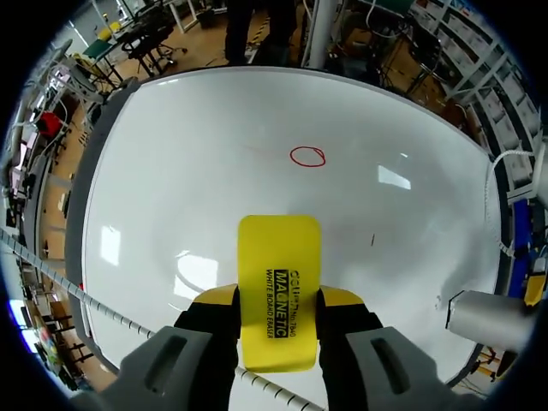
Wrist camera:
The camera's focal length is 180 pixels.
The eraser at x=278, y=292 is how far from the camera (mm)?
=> Approximately 90 millimeters
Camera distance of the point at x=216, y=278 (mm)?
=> Approximately 169 millimeters
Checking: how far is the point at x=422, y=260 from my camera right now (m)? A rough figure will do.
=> Approximately 0.17 meters
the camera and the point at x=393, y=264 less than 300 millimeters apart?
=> Yes
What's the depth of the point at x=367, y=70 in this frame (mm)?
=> Approximately 705 millimeters
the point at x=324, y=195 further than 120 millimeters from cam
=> Yes
